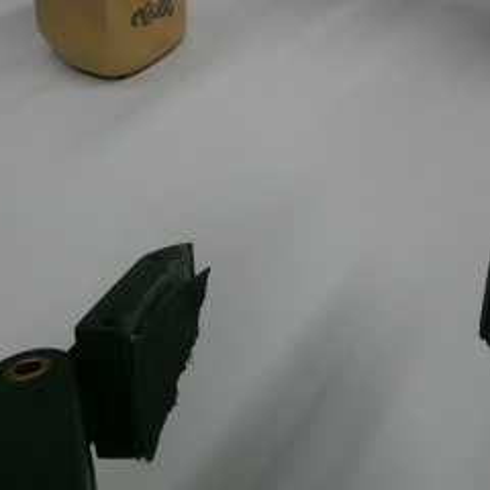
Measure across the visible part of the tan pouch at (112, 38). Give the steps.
Real size ≈ 7.4 cm
Endpoints: (45, 38), (180, 38)
Apparent size = 180 - 45 = 135 px
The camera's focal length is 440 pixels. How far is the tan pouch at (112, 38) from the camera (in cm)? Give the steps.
Distance from the camera = focal length · real size / apparent size = 440 · 7.4 / 135 = 24.1 cm
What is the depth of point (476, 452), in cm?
16.9
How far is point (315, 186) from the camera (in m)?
0.232
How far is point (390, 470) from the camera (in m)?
0.162
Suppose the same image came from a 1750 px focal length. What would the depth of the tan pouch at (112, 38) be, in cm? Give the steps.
Distance from the camera = focal length · real size / apparent size = 1750 · 7.4 / 135 = 95.9 cm
